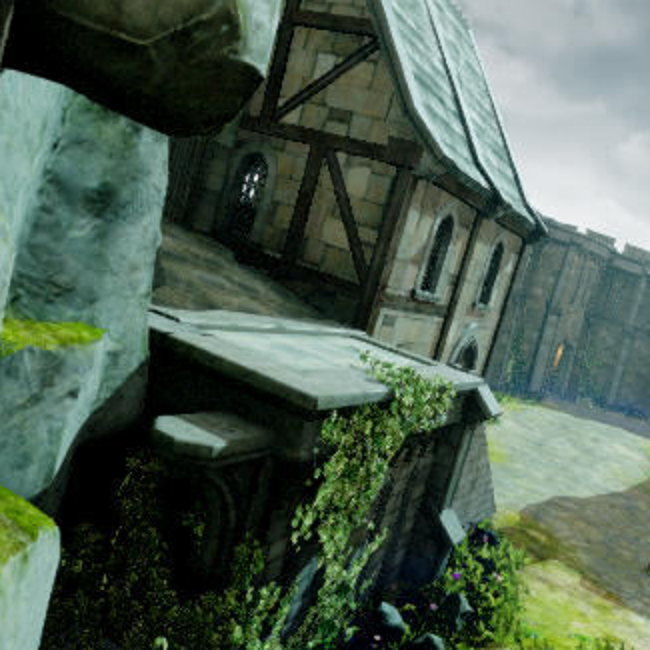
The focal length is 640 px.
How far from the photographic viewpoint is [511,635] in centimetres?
936

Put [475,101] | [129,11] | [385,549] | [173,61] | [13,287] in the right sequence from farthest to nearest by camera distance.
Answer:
1. [475,101]
2. [385,549]
3. [13,287]
4. [173,61]
5. [129,11]

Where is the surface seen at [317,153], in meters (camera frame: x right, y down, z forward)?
(-0.04, -3.60, 13.77)

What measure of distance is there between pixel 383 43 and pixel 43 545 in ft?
36.8

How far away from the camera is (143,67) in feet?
9.88

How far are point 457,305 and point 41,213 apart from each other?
11524 mm

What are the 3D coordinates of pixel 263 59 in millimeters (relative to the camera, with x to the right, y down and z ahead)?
(-280, -1357, 3411)

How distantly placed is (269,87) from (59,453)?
34.0ft

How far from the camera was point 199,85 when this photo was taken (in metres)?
3.32

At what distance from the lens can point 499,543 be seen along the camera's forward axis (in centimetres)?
1324

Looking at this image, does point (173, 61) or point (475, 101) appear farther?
point (475, 101)

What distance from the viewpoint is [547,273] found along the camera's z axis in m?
37.4

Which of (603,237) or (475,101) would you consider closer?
(475,101)

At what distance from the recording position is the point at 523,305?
3485cm

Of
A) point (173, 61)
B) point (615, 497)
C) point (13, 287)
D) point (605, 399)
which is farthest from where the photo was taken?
point (605, 399)

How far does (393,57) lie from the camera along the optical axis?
12720mm

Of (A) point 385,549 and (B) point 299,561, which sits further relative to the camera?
(A) point 385,549

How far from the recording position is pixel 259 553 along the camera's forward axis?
7.10 metres

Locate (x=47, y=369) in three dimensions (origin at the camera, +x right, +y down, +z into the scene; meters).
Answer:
(-2.35, 0.39, 6.21)

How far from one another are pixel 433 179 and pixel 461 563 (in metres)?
7.58

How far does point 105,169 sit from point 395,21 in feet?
29.0

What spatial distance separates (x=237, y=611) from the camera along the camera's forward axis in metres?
7.24

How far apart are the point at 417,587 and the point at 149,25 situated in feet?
32.8
